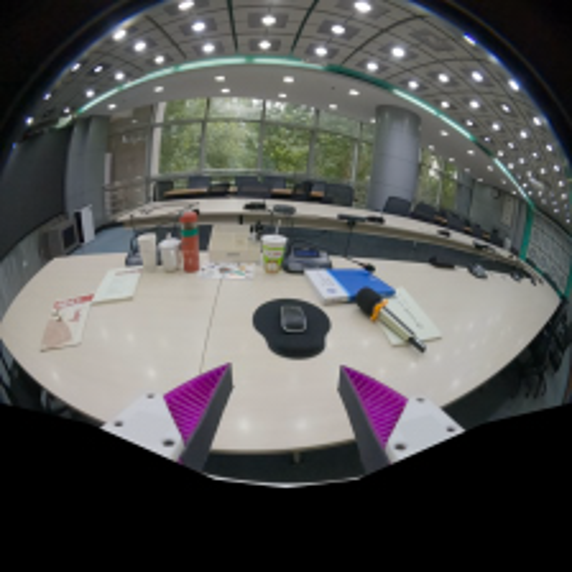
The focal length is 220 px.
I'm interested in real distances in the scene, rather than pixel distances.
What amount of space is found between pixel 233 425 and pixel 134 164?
6096mm

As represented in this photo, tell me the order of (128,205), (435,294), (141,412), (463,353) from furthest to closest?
(128,205) → (435,294) → (463,353) → (141,412)

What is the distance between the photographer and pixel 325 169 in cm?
539.3

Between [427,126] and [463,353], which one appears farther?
[427,126]

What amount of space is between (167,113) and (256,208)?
477.2 cm

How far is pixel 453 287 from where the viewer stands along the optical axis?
0.927m

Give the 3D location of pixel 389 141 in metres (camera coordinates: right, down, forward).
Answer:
(2.012, -2.806, 3.339)

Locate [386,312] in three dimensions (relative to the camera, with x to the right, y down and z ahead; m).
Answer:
(0.288, 0.079, 0.594)

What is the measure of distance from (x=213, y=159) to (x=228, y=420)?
18.818 feet

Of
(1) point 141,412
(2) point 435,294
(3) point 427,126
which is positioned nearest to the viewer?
(1) point 141,412

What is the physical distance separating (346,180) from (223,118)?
3688mm

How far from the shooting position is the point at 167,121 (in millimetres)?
3727

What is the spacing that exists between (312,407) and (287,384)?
0.237 ft

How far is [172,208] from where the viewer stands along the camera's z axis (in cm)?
198.8

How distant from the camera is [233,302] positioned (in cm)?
65.4

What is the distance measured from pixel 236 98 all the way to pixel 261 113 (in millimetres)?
802

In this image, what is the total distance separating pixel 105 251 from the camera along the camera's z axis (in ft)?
9.067

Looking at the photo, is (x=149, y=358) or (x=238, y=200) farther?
(x=238, y=200)

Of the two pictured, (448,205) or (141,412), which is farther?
(448,205)

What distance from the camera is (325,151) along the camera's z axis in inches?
201.50

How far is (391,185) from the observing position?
145.48 inches

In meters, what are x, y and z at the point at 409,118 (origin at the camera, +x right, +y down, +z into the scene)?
(2.436, -3.287, 2.895)

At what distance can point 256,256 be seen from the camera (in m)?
0.910
